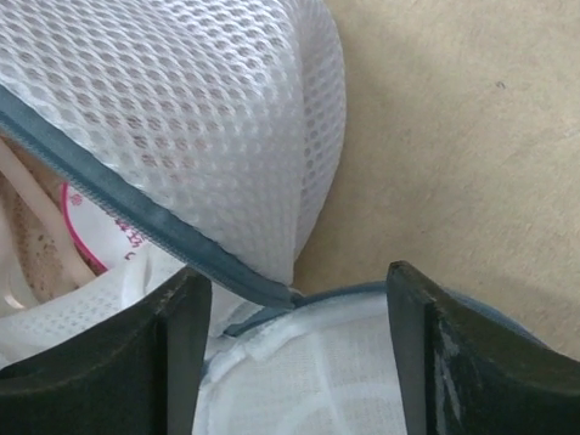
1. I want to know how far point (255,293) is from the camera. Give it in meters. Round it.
about 0.13 m
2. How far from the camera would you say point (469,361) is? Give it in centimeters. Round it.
about 8 cm
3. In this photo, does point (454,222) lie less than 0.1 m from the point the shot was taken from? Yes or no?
no
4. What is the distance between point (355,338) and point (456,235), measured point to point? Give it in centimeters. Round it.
about 5 cm
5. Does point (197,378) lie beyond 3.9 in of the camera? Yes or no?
yes
